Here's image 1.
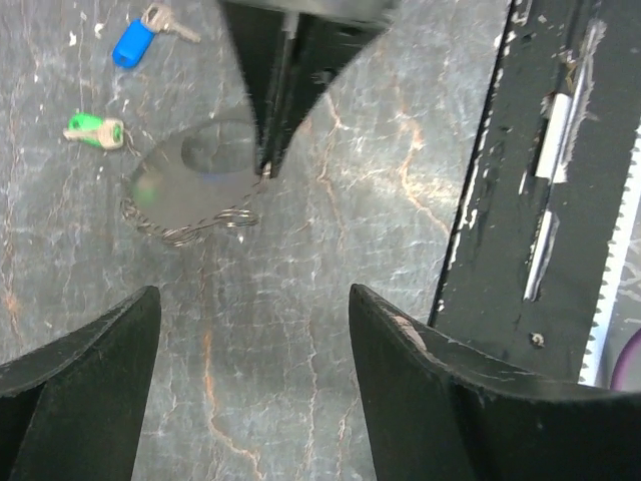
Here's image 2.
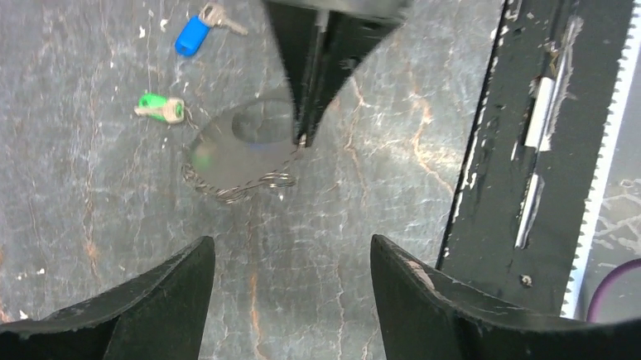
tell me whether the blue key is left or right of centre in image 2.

left

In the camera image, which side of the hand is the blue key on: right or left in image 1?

left

